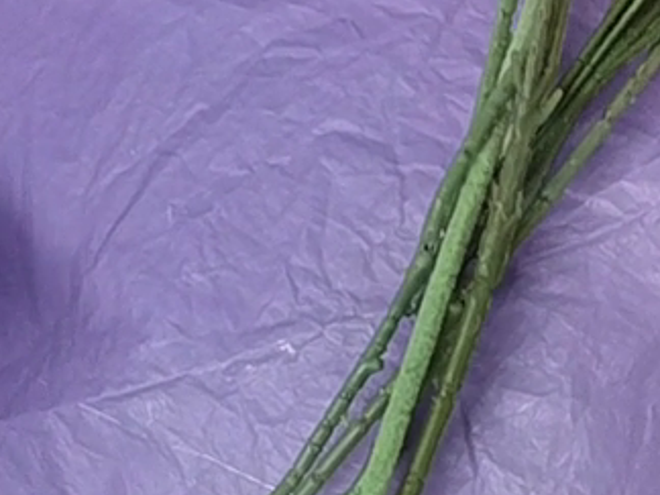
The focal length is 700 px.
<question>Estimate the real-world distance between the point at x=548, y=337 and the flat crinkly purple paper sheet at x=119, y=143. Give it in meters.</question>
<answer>about 0.181 meters</answer>
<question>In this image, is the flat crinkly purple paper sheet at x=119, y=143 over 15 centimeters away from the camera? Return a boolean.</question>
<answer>true</answer>
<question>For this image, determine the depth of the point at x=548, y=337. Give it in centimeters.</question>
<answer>about 17.9 centimeters</answer>
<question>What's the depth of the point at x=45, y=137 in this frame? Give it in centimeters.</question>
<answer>about 29.1 centimeters</answer>
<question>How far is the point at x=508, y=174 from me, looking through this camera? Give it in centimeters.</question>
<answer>about 16.7 centimeters</answer>
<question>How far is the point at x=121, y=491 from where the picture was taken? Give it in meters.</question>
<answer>about 0.228 meters</answer>
